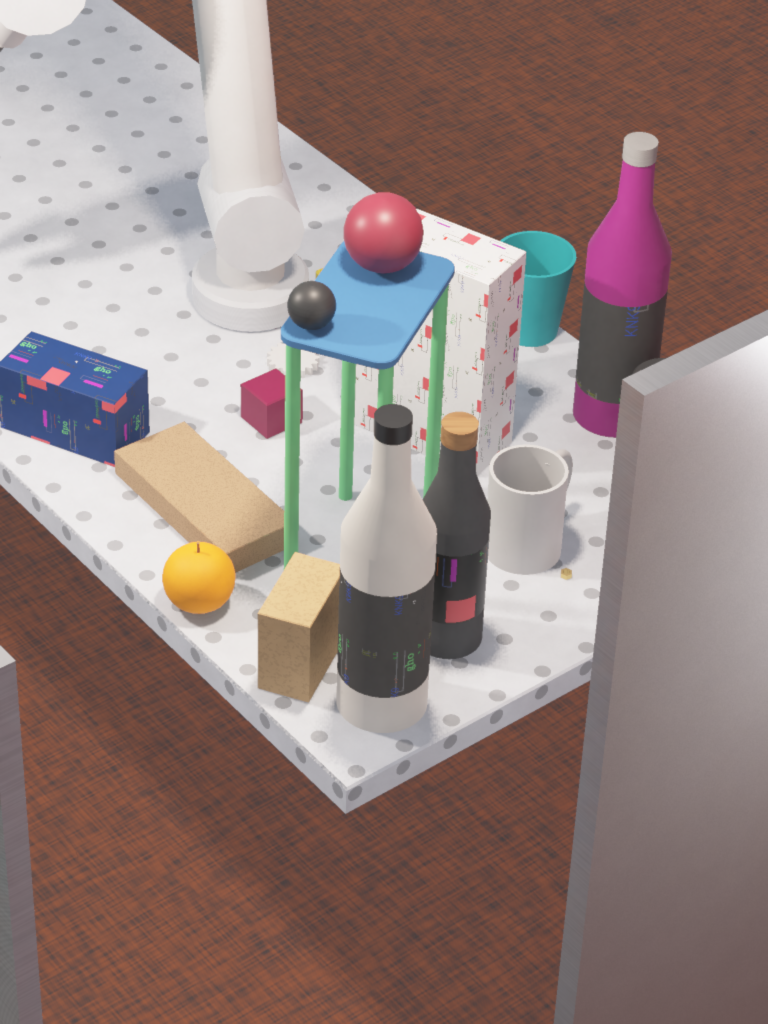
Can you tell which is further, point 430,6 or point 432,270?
point 430,6

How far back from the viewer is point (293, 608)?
7.441ft

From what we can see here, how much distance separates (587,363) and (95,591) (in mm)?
1293

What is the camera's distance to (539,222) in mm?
4395

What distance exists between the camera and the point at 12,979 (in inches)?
81.67

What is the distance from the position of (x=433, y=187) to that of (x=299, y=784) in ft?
4.453

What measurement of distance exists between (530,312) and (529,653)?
43.5 cm

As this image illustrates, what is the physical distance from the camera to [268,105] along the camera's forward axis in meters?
2.577

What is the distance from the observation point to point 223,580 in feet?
7.734

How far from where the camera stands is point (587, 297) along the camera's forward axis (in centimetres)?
251.9

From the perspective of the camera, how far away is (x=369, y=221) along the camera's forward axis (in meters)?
2.264

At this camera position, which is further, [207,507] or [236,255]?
[236,255]

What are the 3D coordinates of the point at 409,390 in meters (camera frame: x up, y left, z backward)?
(0.111, -0.023, -2.529)

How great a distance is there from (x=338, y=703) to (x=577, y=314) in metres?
1.992

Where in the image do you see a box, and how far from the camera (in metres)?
[299,628], 2.256 metres

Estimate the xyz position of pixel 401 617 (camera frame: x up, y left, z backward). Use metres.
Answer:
(-0.084, -0.014, -2.202)

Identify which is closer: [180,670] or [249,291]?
[249,291]

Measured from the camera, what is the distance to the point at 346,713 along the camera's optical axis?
2287mm
